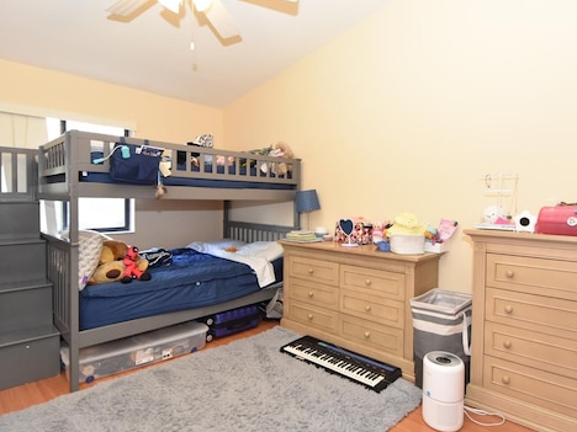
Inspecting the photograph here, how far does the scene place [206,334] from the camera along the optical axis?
327 cm

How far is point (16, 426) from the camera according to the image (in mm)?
2140

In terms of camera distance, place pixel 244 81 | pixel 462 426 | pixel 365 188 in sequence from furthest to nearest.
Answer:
1. pixel 244 81
2. pixel 365 188
3. pixel 462 426

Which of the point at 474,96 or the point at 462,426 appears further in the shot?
the point at 474,96

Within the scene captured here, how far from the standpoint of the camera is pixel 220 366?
2.75 meters

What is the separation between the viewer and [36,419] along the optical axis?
220 cm

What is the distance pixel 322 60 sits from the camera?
3.69 m

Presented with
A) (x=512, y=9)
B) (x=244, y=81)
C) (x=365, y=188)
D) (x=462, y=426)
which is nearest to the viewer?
(x=462, y=426)

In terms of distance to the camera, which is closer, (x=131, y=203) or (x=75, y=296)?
(x=75, y=296)

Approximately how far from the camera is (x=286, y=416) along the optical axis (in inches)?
83.0

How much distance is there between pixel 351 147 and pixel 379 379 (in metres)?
2.08

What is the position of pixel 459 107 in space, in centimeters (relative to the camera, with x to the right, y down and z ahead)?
(133, -84, 266)

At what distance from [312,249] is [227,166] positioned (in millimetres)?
1111

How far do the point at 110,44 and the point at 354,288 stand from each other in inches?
121

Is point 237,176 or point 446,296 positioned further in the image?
point 237,176

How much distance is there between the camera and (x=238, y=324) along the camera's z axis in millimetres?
3489

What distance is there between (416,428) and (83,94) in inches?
167

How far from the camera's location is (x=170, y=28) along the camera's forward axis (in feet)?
10.8

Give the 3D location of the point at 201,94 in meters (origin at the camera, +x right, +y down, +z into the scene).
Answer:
(-1.05, -1.51, 4.59)

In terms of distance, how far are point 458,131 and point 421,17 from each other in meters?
1.04

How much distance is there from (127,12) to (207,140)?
4.45ft

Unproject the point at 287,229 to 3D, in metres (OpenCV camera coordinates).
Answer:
(0.01, 0.16, 4.20)

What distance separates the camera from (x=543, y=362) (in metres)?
1.86
